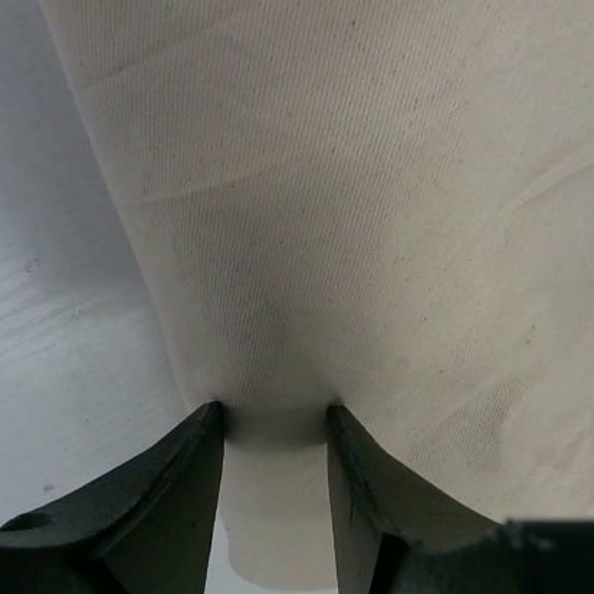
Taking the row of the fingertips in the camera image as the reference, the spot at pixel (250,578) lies below it.
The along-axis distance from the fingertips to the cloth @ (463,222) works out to 6.1 centimeters.
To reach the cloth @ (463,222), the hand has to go right.
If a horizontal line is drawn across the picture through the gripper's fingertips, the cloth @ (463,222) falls above it.
